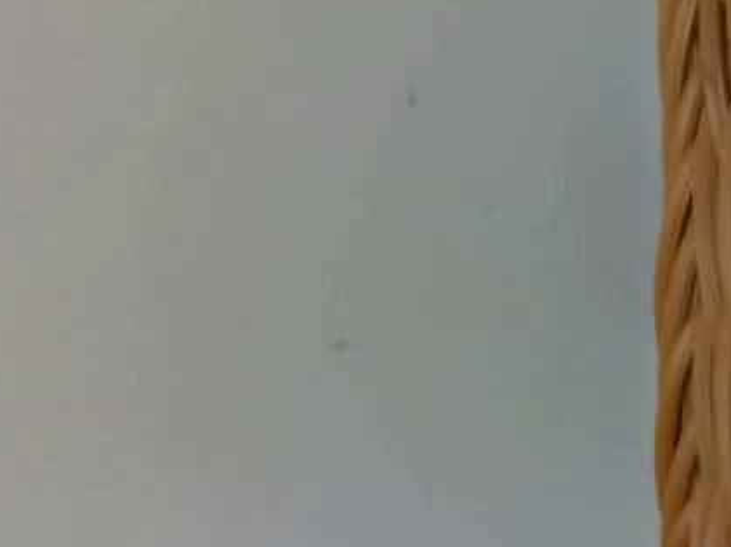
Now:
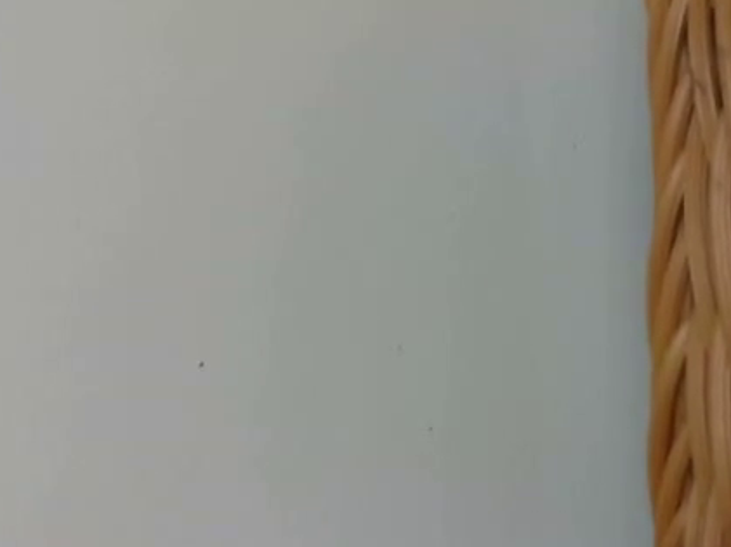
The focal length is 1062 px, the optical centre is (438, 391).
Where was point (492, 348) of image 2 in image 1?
[104, 525]
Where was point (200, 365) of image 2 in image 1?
out of view
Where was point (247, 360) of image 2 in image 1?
out of view
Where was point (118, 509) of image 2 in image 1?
out of view
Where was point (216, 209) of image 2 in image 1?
out of view
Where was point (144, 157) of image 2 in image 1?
out of view
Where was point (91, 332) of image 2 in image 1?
out of view
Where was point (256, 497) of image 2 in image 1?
out of view
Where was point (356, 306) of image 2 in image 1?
out of view
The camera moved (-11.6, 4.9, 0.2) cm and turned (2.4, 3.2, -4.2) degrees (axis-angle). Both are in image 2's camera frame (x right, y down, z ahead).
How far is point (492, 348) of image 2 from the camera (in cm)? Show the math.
Same point in image 1: (104, 525)
Lens distortion: small
Corrected for the turn = (104, 525) rotated by (-2.4, -3.2, 4.2) degrees = (25, 546)
Shift in x = 25 - 492 = -467 px
Pixels from centre = 25 - 438 = -413 px
Depth = (focal length * move right - pixels from centre * move ahead) / shift = (1062 * (-11.6) - (-413) * 0.2) / (-467) = (-12319.2 - (-82.6)) / (-467) = -12236.6 / (-467) = 26.2 cm
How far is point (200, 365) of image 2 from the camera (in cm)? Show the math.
Same point in image 1: out of view, so can't triangulate
Estimated depth ~ 22.9 cm
